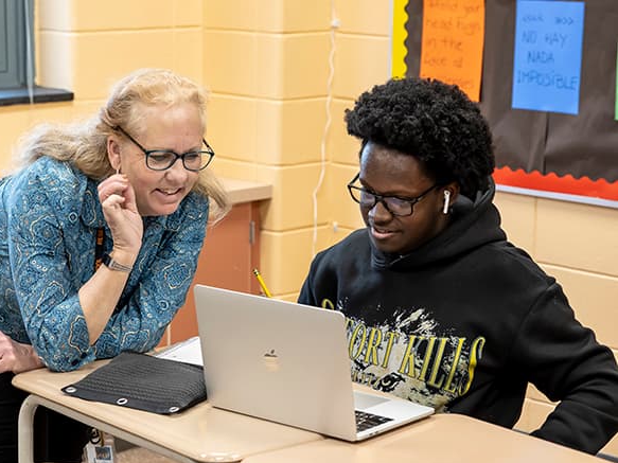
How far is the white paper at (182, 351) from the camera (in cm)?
220.6
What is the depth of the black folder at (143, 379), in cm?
200.4
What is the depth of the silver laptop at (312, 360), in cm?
181.2
